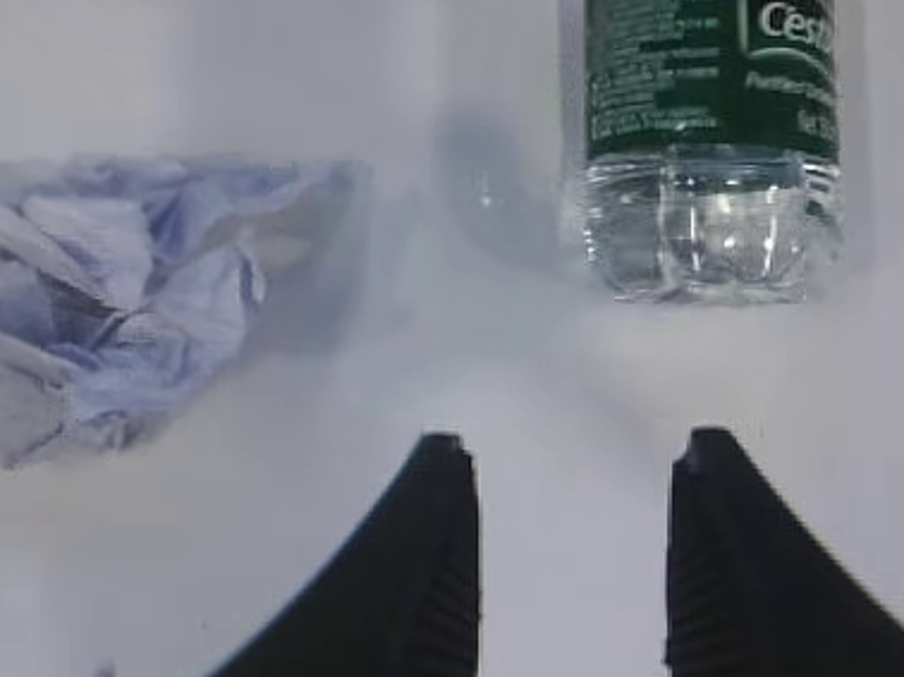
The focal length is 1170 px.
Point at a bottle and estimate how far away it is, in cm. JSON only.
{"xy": [718, 27], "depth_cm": 25.8}
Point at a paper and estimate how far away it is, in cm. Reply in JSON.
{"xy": [39, 293], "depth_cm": 25.8}
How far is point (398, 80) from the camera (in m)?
0.309
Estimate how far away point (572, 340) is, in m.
0.300
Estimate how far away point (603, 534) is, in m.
0.292
